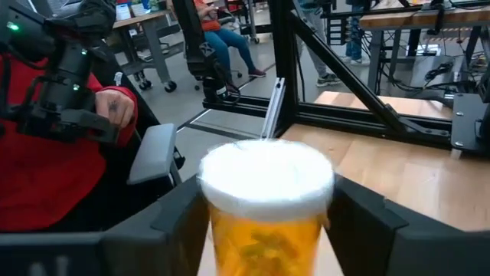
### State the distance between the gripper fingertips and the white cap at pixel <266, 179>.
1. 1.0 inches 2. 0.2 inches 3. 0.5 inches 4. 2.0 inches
1

